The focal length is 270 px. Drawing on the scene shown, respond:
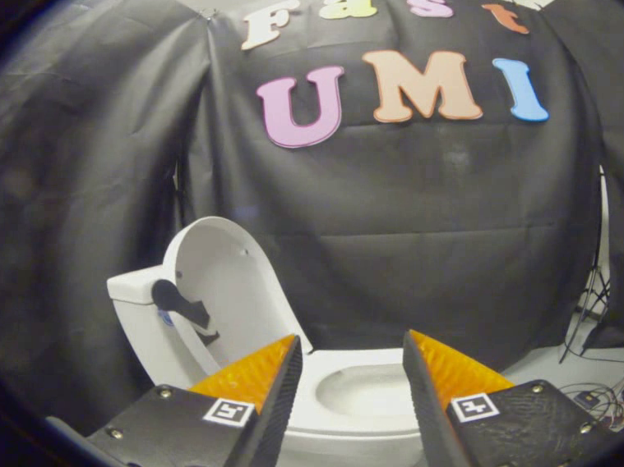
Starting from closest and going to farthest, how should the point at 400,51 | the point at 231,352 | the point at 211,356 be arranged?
the point at 211,356, the point at 231,352, the point at 400,51

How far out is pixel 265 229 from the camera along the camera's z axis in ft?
2.970

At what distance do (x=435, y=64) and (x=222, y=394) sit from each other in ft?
3.428

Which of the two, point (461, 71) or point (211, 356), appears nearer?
point (211, 356)

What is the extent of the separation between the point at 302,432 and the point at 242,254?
45.3 centimetres

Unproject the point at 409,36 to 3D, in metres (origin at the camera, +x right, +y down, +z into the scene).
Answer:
(0.318, -0.847, 0.687)

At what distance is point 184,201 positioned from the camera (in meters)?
0.842

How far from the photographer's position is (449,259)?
72.9 centimetres

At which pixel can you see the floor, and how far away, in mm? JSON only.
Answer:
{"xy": [544, 363], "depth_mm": 674}

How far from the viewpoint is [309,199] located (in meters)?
0.857

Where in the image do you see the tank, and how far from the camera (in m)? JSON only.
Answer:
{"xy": [137, 299], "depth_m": 0.330}

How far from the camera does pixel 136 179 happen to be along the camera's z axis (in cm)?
65.8

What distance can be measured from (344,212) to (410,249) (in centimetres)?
24.0

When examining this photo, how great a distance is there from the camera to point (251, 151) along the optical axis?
0.909 meters

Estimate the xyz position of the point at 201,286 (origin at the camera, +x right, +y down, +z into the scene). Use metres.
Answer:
(-0.202, 0.108, 0.451)

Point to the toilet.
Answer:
[347,413]

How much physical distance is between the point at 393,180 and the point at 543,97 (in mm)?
740

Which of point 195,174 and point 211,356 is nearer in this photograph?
point 211,356

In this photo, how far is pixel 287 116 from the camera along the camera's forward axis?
2.857 feet

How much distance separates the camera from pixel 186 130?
2.809 ft
